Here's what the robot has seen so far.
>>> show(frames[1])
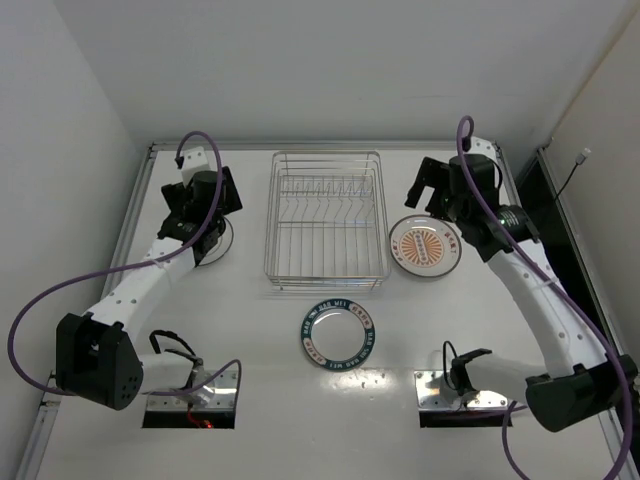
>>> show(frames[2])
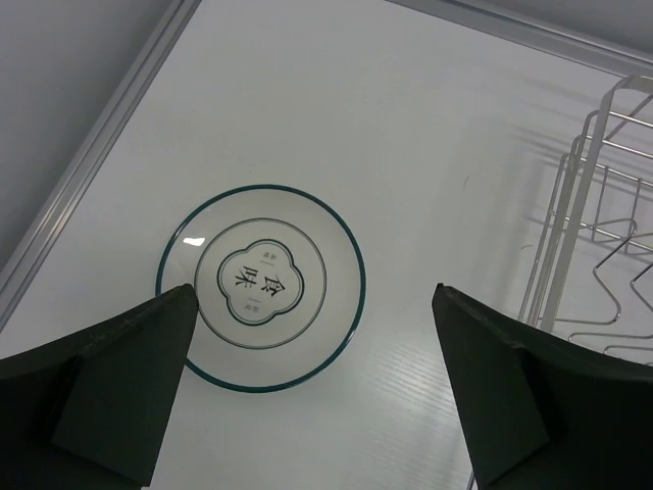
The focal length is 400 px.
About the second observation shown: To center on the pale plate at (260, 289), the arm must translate left.
